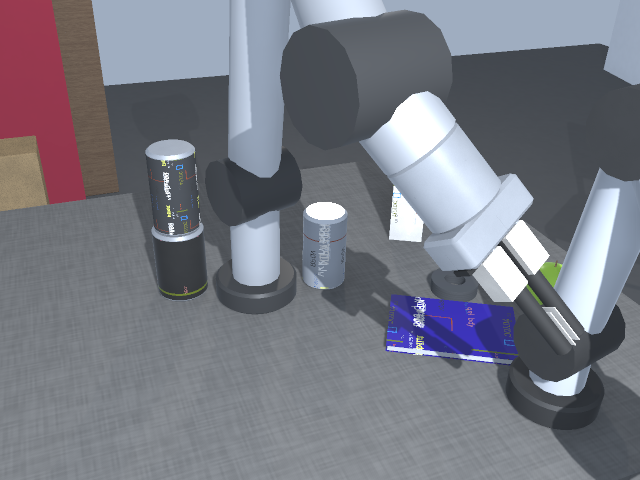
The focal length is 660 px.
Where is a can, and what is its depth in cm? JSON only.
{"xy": [180, 265], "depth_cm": 94.0}
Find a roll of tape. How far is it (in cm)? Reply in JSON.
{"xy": [450, 290], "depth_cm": 98.4}
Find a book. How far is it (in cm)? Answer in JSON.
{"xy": [451, 329], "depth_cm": 91.6}
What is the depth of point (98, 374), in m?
0.83
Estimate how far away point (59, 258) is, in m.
1.07
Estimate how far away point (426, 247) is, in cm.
54.5
